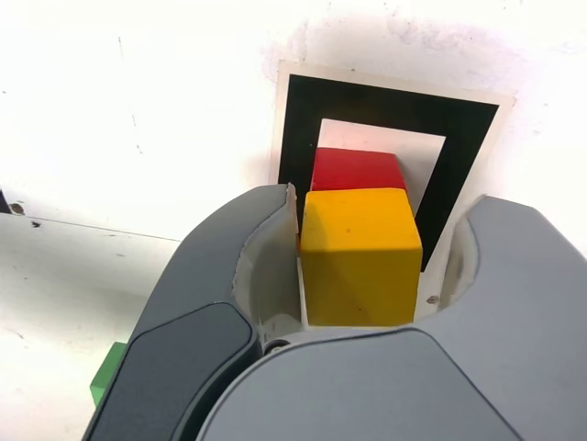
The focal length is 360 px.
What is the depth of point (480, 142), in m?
0.174
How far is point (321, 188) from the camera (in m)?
0.150
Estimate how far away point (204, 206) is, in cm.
21.1
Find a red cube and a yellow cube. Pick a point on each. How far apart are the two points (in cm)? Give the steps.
Red cube: pixel (357, 169), depth ≈ 16.5 cm
Yellow cube: pixel (360, 254), depth ≈ 11.8 cm
Offset in the image plane ≈ 3.6 cm
Depth offset = 16.5 - 11.8 = 4.7 cm
Straight-line distance = sqrt(offset in the image plane^2 + depth offset^2) = sqrt(3.6^2 + 4.7^2) = 5.9 cm
